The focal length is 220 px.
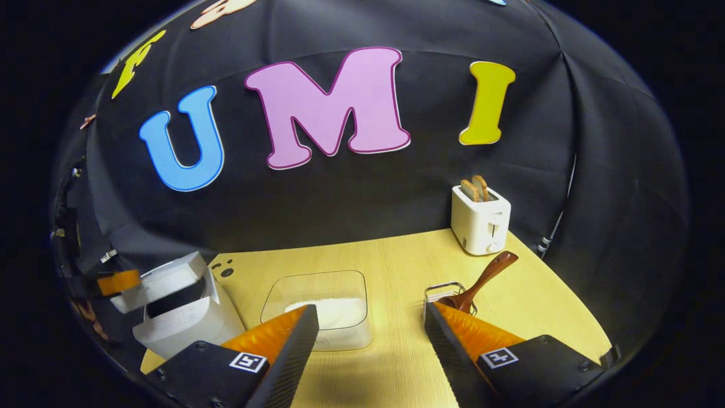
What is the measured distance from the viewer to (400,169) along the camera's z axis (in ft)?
1.91

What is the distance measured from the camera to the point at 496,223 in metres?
0.49

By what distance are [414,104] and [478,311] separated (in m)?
0.56

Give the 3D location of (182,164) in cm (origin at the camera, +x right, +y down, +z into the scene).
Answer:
(-49.5, -13.4, 43.7)

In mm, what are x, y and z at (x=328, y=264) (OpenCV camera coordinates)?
(-103, 207, 626)

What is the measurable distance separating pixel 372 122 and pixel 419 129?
12.7 centimetres

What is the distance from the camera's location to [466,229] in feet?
1.85

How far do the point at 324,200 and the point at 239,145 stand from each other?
291 millimetres

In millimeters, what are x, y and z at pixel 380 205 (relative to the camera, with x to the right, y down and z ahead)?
(54, 4, 647)

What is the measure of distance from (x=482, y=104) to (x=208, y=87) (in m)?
0.71

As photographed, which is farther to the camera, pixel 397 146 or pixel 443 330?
pixel 397 146

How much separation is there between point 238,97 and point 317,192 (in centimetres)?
35.5

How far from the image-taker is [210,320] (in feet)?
0.71

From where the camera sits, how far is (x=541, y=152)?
55.3cm

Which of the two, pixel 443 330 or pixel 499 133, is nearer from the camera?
pixel 443 330

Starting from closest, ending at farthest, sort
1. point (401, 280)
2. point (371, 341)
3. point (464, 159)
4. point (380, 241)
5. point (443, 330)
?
point (443, 330)
point (371, 341)
point (401, 280)
point (464, 159)
point (380, 241)

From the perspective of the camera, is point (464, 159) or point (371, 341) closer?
point (371, 341)

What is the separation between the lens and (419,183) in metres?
0.62

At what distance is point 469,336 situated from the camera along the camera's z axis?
0.286 ft

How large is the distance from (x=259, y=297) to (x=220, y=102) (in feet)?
1.91

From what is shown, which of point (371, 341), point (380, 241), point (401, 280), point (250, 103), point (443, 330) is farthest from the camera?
point (380, 241)

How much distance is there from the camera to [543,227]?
2.164 ft

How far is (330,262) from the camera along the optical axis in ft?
2.07
